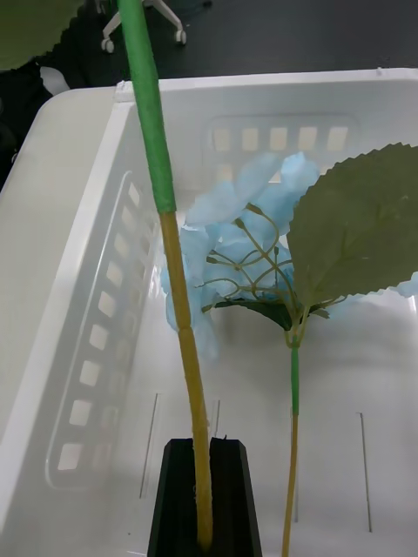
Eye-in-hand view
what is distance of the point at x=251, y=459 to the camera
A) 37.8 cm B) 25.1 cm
B)
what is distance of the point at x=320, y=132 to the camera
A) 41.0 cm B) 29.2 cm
B)
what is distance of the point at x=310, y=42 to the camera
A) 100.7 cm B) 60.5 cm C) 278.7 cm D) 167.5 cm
D)
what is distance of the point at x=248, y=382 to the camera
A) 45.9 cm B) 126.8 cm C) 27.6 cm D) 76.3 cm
C)
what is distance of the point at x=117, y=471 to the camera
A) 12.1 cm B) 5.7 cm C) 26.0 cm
C)
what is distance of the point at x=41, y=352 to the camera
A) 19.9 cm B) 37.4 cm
A)
